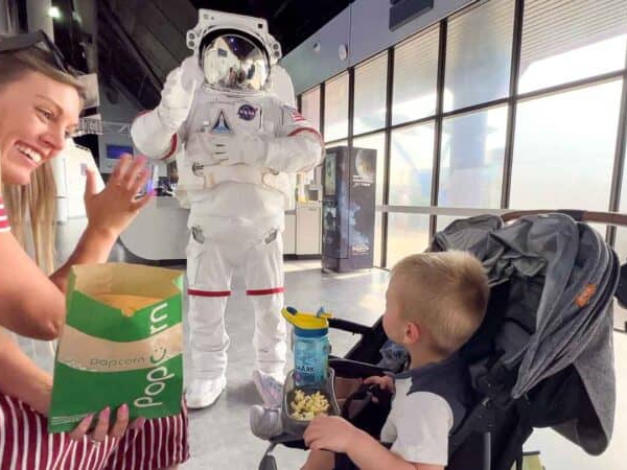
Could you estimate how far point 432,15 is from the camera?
4457 mm

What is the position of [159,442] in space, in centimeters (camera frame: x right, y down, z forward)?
(-33, 44, 83)

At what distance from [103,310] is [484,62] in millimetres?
4571

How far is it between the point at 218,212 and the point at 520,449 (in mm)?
1303

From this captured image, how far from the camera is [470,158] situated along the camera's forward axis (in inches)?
172

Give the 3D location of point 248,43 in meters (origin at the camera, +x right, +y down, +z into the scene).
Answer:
(-0.30, -0.88, 1.77)

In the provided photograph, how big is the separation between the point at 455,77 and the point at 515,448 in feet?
14.6

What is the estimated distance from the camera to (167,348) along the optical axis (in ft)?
1.92

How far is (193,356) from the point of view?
5.85ft

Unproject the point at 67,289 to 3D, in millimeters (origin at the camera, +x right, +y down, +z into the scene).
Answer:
(-342, 76, 540)

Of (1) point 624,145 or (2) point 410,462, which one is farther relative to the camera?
(1) point 624,145

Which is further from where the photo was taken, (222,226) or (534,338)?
(222,226)

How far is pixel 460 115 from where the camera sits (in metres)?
4.36

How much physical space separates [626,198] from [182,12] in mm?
6477

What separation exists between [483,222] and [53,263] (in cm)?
116

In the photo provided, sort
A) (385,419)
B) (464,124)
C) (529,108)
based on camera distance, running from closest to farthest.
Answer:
(385,419), (529,108), (464,124)

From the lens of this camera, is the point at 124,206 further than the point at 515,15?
No

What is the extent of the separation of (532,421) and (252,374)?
143 cm

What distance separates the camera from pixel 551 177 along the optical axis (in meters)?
3.56

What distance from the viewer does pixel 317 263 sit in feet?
18.6

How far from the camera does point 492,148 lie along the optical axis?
406 centimetres

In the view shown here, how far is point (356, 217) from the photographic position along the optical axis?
499cm

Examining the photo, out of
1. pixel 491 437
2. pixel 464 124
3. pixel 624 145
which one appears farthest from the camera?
pixel 464 124
